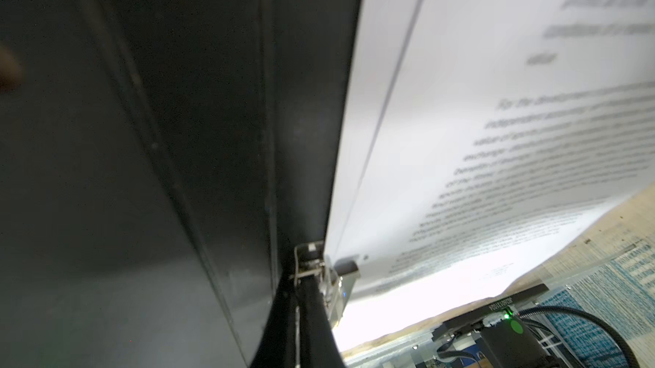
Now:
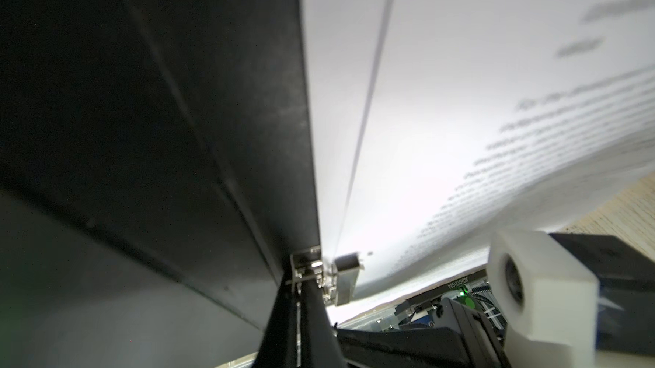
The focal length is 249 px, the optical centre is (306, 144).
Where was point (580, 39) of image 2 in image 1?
moved
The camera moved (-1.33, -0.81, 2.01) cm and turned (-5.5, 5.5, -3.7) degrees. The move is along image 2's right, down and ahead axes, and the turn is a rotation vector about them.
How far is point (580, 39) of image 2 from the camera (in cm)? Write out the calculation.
Match in image 1: it moved, so can't triangulate
Depth by eye: about 4.4 cm
